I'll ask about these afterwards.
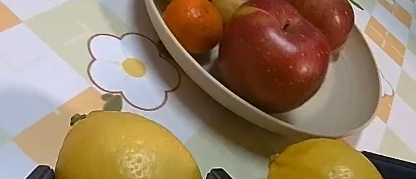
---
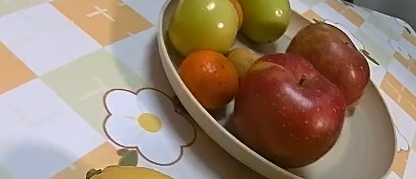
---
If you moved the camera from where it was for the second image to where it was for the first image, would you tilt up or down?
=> Down
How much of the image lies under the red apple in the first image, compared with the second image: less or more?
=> More
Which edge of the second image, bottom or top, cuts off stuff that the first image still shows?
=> Bottom
